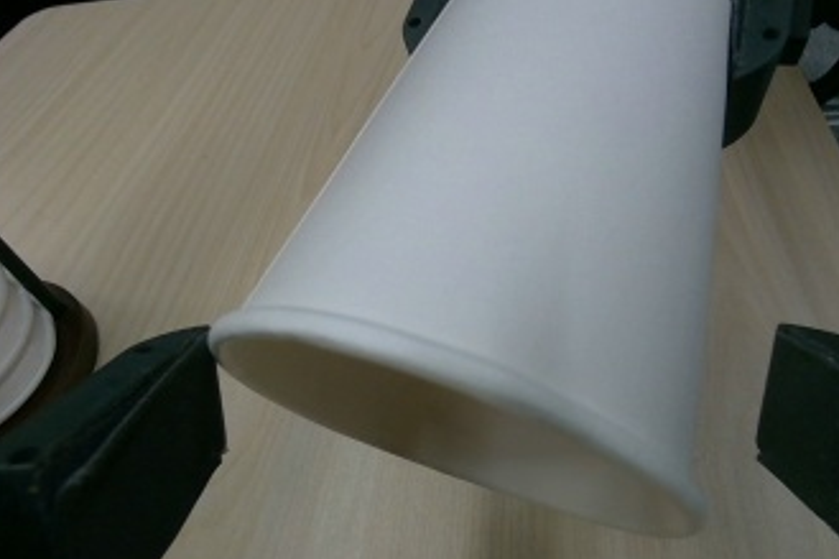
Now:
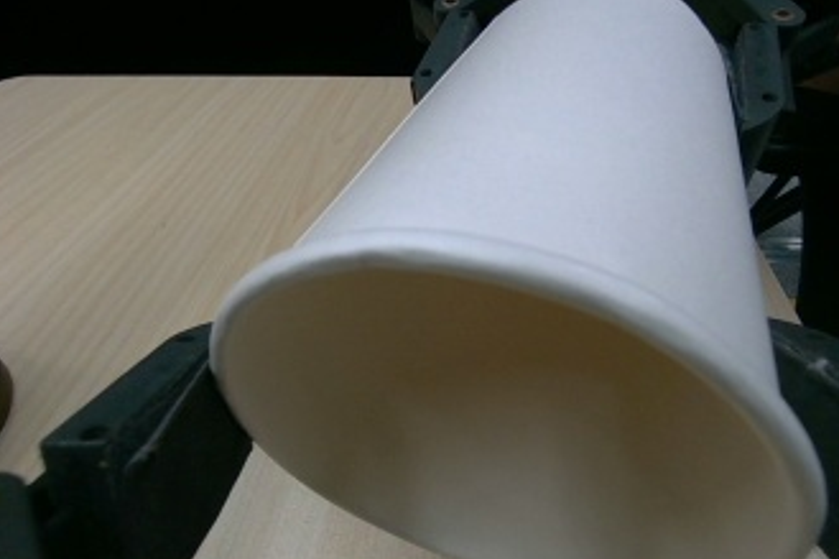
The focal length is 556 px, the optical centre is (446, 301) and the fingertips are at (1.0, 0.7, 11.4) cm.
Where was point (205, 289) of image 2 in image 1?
[252, 220]
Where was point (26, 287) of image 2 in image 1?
[91, 231]
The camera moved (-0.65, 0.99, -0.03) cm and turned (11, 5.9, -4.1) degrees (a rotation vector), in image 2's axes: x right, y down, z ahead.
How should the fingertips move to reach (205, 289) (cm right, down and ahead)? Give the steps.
Match in image 1: (252, 220)
Lens distortion: small
With the camera's turn undone = (252, 220) rotated by (-11, -5.9, 4.1) degrees = (191, 310)
Parallax in y = 310 - 289 = 21 px
Pixels from centre = 310 - 301 = 9 px
Depth = (focal length · move down - pixels from centre · move ahead) / parallax = (556 · 0.99 - 9 · (-0.03)) / 21 = (550.44 - (-0.27)) / 21 = 550.71 / 21 = 26.2 cm
Right of the camera = (x - centre x) · depth / focal length = (205 - 446) · 26.2 / 556 = -11.4 cm
Down from the camera = (y - centre y) · depth / focal length = (289 - 301) · 26.2 / 556 = -0.6 cm
Offset = (right, down, depth) - fingertips = (-11.4, -0.6, 26.2) - (1.0, 0.7, 11.4) = (-12.4, -1.3, 14.8) cm
Is that point where the fingertips would close? no
